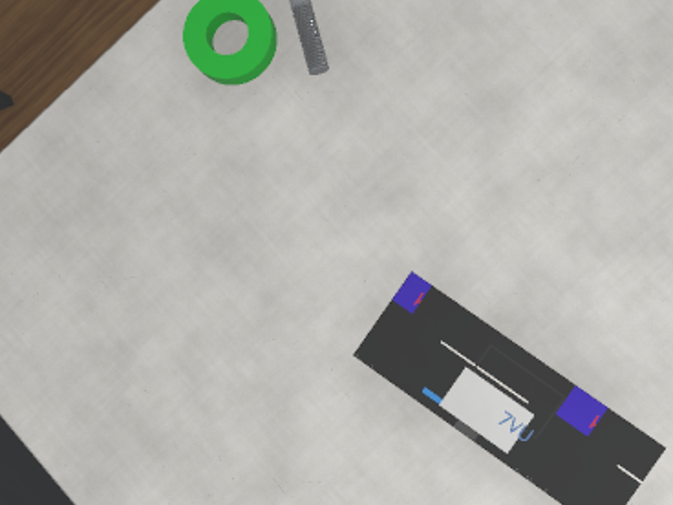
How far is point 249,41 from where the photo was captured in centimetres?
81.8

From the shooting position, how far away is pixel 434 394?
2.354 ft

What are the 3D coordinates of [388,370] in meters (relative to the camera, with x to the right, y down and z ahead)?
(0.035, 0.078, 0.724)

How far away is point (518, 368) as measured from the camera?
2.330 feet

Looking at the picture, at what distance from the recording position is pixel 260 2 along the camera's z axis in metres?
0.82

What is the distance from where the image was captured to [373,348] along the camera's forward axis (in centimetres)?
72.7

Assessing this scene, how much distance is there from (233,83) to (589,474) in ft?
1.26

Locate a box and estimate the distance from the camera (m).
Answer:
(509,403), 0.709 m

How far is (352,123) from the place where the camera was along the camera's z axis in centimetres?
81.8

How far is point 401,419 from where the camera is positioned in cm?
78.8

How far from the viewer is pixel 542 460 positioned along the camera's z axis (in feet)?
2.30

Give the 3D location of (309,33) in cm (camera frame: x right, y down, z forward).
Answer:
(-1.9, -15.8, 80.7)
